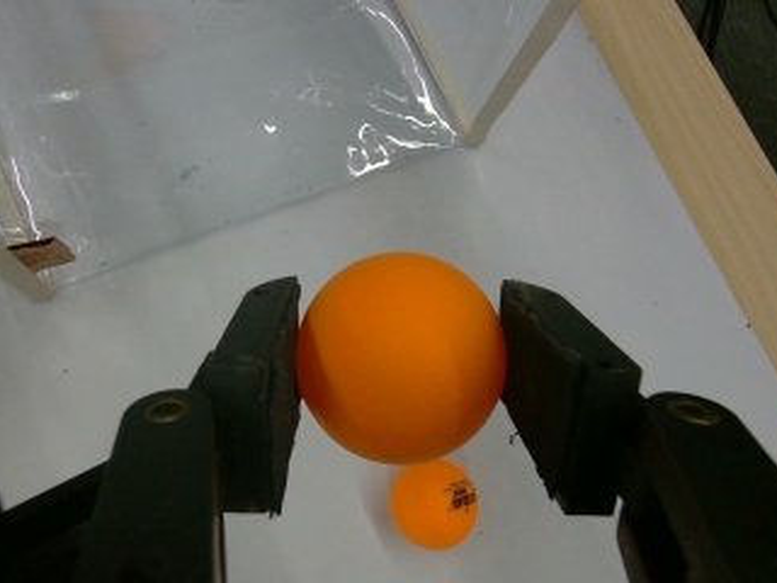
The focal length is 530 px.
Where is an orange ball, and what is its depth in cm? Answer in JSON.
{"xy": [401, 355], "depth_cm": 8.1}
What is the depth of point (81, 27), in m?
0.285
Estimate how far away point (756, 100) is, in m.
1.144
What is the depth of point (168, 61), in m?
0.288
